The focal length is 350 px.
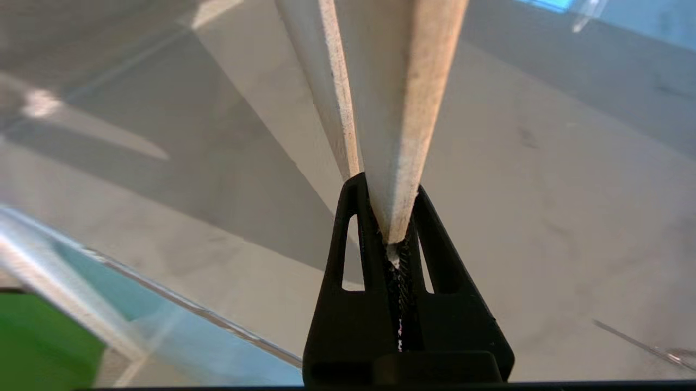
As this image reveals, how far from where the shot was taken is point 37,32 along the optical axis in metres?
0.270

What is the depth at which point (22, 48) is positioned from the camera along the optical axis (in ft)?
0.870

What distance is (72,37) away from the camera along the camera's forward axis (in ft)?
0.960
